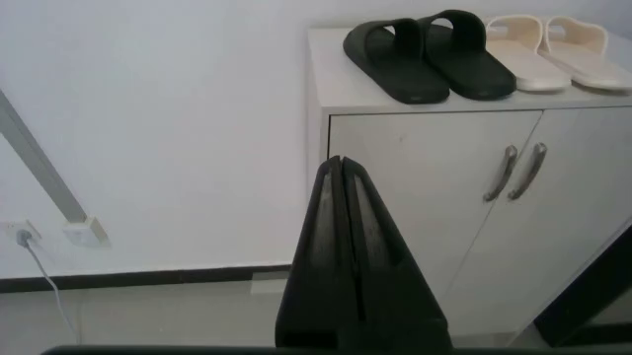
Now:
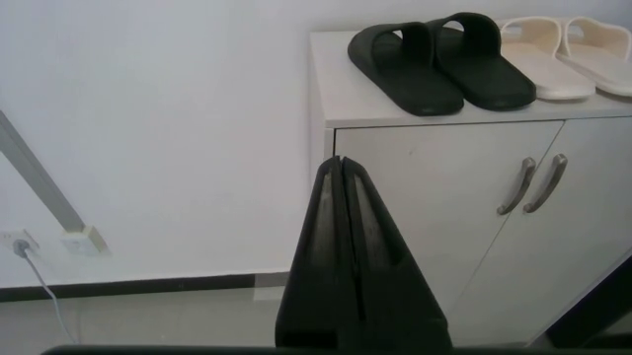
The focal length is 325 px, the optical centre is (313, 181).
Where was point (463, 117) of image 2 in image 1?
[449, 106]
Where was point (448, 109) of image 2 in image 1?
[435, 98]
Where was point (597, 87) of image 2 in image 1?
[573, 80]
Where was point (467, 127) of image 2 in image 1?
[453, 115]
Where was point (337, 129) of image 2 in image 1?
[331, 116]
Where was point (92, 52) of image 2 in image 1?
[99, 46]
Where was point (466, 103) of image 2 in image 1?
[452, 92]
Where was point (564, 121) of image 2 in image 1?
[542, 111]
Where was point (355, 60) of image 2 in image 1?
[350, 54]
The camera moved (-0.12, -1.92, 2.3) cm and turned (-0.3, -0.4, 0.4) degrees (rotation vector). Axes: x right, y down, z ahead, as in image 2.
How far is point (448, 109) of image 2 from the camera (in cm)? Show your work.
In image 1: (435, 98)
Lens distortion: small
With the camera's turn undone = (435, 98) rotated by (0.3, 0.4, -0.4) degrees = (437, 95)
Disparity in y = 95 − 109 = -14 px
Pixels from centre = 95 − 181 = -86 px
Depth = (focal length × move down − pixels from centre × move ahead) / disparity = (325 × (-1.92) − (-86) × 2.3) / (-14) = (-624 − (-197.8)) / (-14) = -426.2 / (-14) = 30.4 cm
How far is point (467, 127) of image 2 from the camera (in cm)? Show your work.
In image 1: (453, 115)
Lens distortion: small
With the camera's turn undone = (453, 115) rotated by (0.3, 0.4, -0.4) degrees = (455, 112)
Disparity in y = 112 − 127 = -15 px
Pixels from centre = 112 − 181 = -69 px
Depth = (focal length × move down − pixels from centre × move ahead) / disparity = (325 × (-1.92) − (-69) × 2.3) / (-15) = (-624 − (-158.7)) / (-15) = -465.3 / (-15) = 31.0 cm
